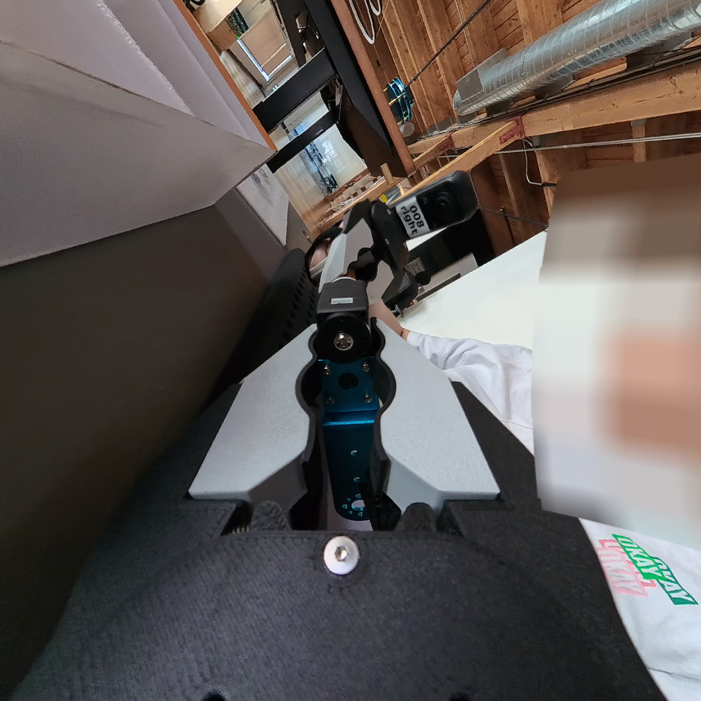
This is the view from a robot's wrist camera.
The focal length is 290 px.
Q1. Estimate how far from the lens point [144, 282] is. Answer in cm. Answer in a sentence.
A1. The scene depth at point [144, 282] is 17.0 cm.

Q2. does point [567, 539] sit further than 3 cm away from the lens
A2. yes

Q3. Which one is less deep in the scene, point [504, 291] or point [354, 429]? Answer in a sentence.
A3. Between point [504, 291] and point [354, 429], the lens is nearest to point [354, 429].

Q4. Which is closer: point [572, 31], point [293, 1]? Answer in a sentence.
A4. Of the two, point [572, 31] and point [293, 1], the one nearest the camera is point [293, 1].

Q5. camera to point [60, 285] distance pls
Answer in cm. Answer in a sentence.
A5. Point [60, 285] lies at roughly 12.7 cm from the camera.

